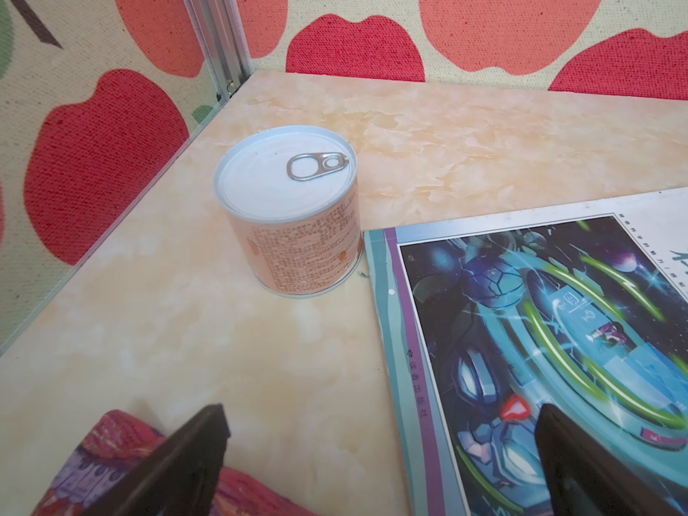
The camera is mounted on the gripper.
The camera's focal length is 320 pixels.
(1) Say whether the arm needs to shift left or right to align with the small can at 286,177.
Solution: left
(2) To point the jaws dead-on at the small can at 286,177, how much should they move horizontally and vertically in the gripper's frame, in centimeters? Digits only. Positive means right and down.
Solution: -4.9, -3.9
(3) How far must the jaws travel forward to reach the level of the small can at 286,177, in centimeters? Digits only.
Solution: 9.7
